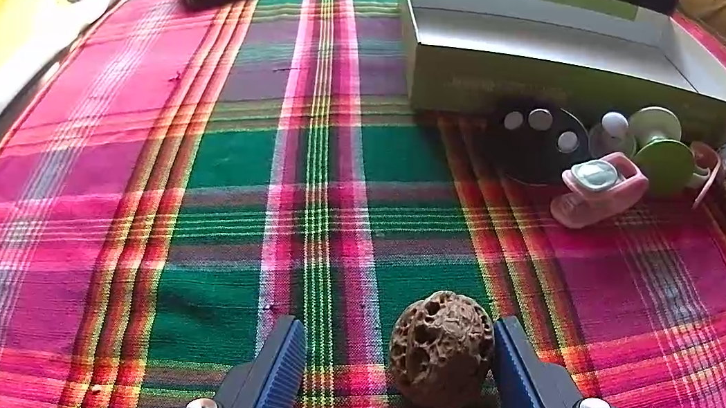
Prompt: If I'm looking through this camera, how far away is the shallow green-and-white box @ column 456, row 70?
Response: Roughly 18.0 centimeters.

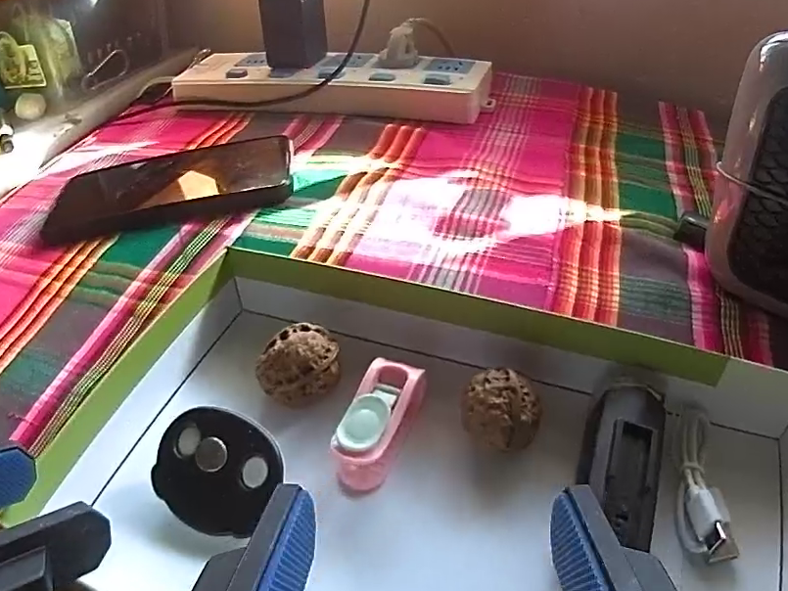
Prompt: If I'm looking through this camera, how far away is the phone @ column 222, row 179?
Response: Roughly 32.8 centimeters.

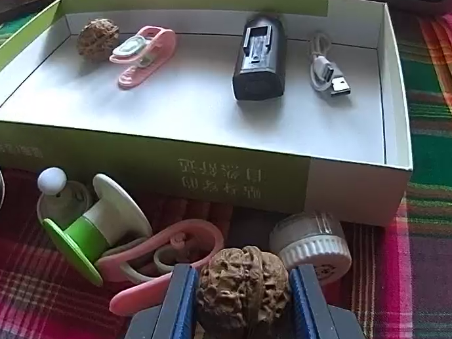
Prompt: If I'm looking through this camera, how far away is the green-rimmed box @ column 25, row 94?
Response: Roughly 23.9 centimeters.

